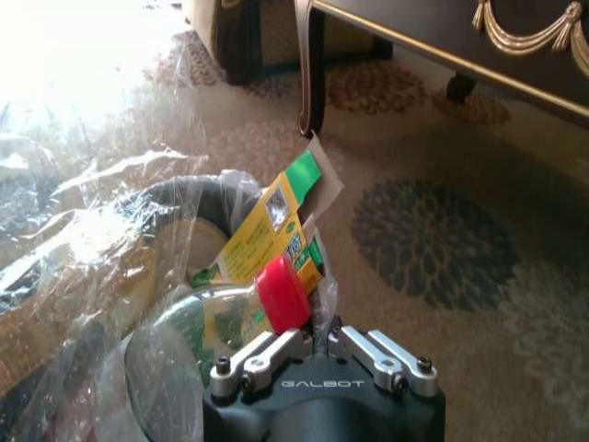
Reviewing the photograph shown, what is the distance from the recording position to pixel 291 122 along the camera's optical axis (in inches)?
42.26

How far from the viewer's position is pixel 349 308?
0.55m

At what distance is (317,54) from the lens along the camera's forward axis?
0.88 meters

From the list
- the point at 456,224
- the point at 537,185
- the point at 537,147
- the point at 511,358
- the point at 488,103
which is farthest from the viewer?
the point at 488,103

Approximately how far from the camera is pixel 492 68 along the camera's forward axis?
411mm

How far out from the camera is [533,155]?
0.95 meters

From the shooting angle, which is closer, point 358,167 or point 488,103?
point 358,167

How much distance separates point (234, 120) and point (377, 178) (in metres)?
0.55

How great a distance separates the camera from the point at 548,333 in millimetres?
520

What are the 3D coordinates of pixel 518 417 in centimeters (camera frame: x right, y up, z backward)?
(31.9, -20.7, -42.9)

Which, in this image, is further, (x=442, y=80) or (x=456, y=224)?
(x=442, y=80)

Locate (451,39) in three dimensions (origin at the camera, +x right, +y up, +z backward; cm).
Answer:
(23.7, 21.6, -46.0)

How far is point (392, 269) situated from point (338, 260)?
0.366 feet

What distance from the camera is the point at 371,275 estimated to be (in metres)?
0.60

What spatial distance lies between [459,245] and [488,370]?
0.803 feet

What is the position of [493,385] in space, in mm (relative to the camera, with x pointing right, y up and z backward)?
(303, -184, -460)

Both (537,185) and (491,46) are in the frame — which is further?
(537,185)

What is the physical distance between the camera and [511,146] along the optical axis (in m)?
0.98

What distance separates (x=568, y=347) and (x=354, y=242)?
39.0 cm

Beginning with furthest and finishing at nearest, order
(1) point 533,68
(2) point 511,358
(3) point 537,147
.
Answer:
(3) point 537,147 → (2) point 511,358 → (1) point 533,68

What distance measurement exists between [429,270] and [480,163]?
46.1 cm

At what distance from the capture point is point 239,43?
125.1 centimetres

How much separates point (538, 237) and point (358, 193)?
419 mm
